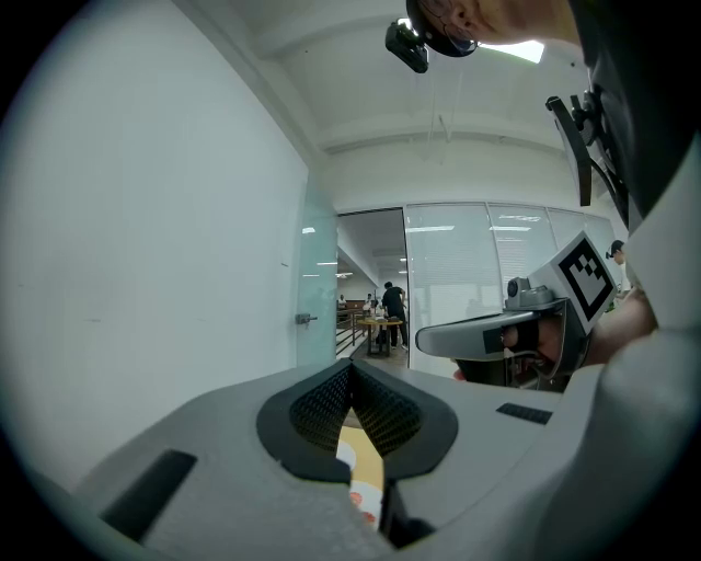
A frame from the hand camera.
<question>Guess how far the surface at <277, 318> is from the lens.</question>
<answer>3.6 feet</answer>
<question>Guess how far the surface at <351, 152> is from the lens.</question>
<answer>7.4 feet</answer>
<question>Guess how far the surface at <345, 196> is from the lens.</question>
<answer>7.1 feet</answer>
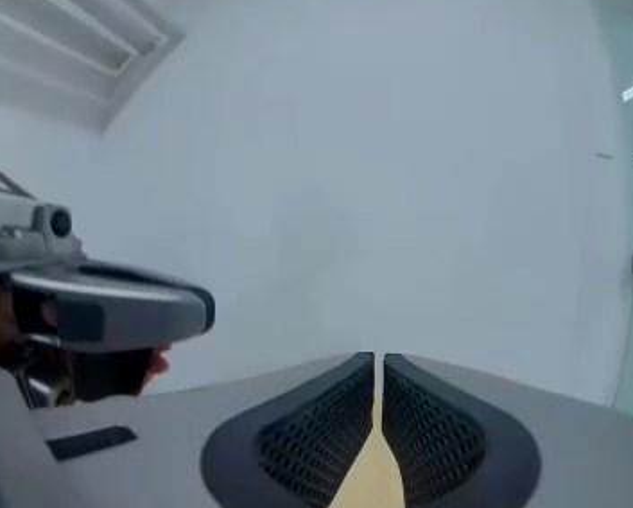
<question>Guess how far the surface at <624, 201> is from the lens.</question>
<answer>1.9 feet</answer>
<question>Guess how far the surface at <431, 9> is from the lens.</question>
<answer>2.4 feet</answer>
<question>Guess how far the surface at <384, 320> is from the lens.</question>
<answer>2.9 feet</answer>
